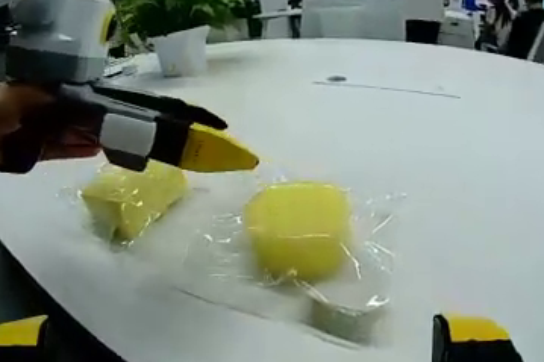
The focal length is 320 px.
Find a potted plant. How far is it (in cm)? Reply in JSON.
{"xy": [170, 11], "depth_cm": 70.4}
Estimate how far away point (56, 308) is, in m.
0.23
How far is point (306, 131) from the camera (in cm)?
41.7
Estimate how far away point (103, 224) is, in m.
0.29
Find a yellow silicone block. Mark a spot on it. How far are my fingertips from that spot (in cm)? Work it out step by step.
Where the fingertips would meet: at (270, 313), depth: about 12.8 cm
Yellow silicone block: at (297, 223), depth: about 21.2 cm
Forward = object depth - fingertip depth = 21.2 - 12.8 = 8.4 cm
Right of the fingertips: about 2.5 cm
Down from the fingertips: about -2.8 cm
Distance = sqrt(forward^2 + right^2 + down^2) = sqrt(8.4^2 + 2.5^2 + (-2.8)^2) = 9.2 cm
